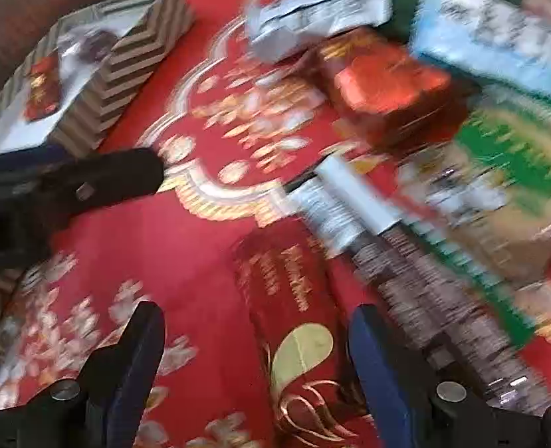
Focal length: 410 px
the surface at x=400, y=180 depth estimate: 5.8 in.
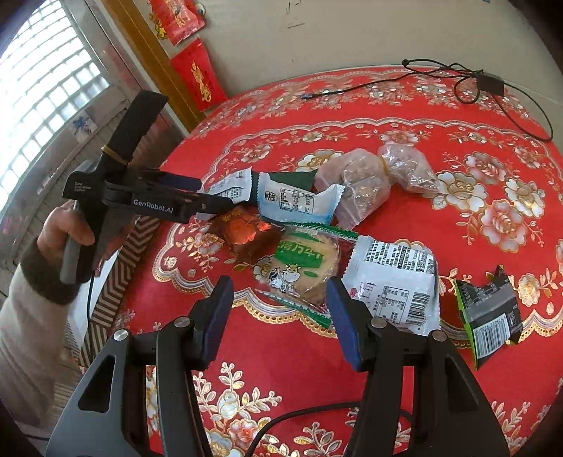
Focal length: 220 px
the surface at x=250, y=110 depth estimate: 17.5 in.
